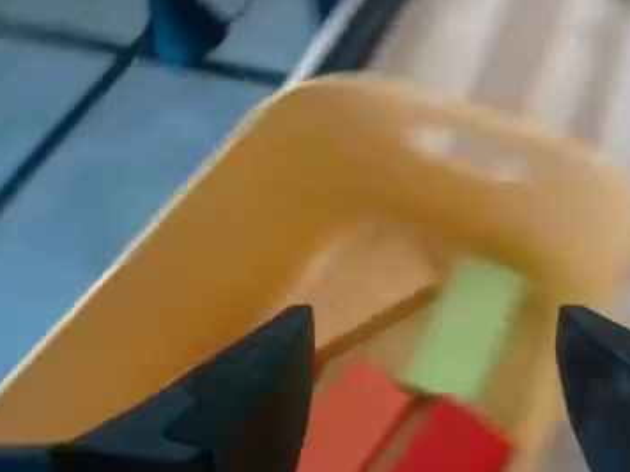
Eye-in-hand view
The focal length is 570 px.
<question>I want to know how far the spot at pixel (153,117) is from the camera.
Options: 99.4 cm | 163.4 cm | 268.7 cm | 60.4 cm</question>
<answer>163.4 cm</answer>
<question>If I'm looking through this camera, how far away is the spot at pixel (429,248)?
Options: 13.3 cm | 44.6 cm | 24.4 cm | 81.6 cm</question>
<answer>24.4 cm</answer>
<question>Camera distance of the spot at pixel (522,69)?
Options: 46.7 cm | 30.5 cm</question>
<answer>30.5 cm</answer>
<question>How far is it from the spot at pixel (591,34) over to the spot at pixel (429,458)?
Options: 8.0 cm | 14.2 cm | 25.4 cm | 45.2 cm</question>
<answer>25.4 cm</answer>
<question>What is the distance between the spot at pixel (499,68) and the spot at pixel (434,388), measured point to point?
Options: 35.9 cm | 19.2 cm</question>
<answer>19.2 cm</answer>
